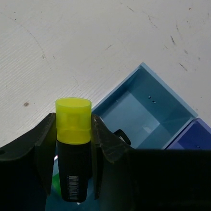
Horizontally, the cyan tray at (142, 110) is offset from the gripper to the right.
